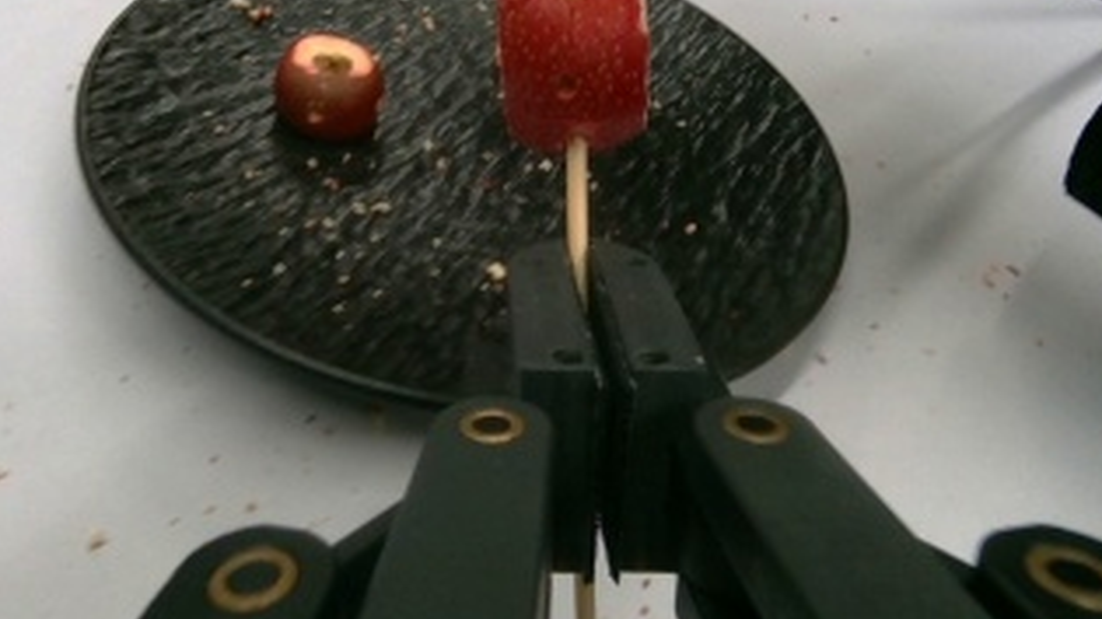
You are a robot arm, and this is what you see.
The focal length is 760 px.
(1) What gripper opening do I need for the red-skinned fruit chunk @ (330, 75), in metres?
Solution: ~0.029 metres.
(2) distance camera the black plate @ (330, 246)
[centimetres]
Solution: ~17.9 centimetres.
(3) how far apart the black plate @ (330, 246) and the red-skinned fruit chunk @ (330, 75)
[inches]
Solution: ~2.0 inches.
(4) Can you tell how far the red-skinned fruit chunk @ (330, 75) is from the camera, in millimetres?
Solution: ~200 millimetres.
